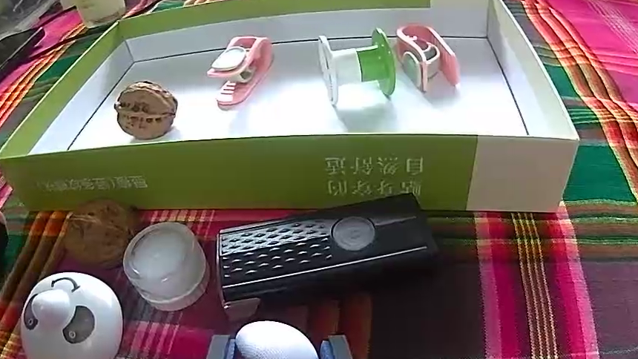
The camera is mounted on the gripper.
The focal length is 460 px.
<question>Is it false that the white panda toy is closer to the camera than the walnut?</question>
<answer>No.</answer>
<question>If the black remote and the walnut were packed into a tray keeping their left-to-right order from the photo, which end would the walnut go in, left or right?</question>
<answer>Left.</answer>
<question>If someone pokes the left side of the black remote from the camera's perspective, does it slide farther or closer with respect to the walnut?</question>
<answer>Farther.</answer>
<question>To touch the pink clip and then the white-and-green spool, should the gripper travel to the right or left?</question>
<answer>Right.</answer>
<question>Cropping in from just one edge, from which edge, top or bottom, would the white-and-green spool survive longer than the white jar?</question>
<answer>Bottom.</answer>
